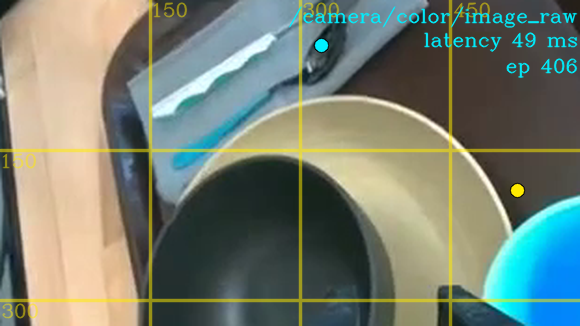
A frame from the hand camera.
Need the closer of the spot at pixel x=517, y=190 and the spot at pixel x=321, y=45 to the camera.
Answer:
the spot at pixel x=517, y=190
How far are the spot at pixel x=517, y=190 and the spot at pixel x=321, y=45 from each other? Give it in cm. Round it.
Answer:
about 17 centimeters
